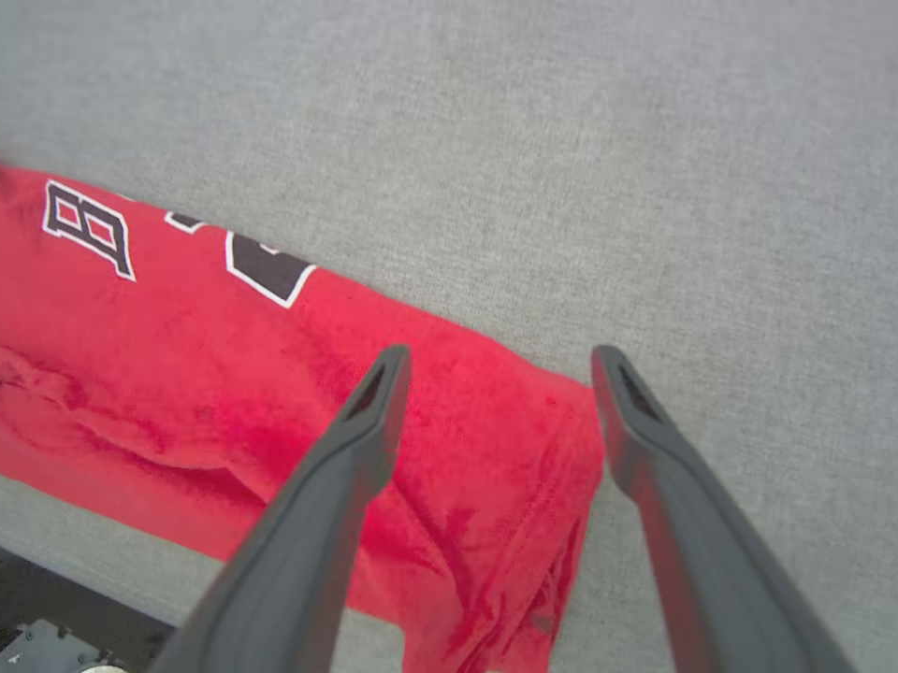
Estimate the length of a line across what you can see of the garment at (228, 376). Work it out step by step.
Physical size: about 13.5 cm
Edge pixels: (161, 535), (281, 252)
Size in the image = sqrt((281 - 161)^2 + (535 - 252)^2) = 307 px
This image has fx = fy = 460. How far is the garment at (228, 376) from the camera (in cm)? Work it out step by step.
Distance from the camera = focal length * physical size / size in the image = 460 * 13.5 / 307 = 20.2 cm
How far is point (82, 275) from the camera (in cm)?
21.6
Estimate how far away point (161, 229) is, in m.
0.215
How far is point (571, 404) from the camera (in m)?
0.190
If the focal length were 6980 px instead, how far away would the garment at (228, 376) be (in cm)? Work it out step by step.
Distance from the camera = focal length * physical size / size in the image = 6980 * 13.5 / 307 = 306.9 cm
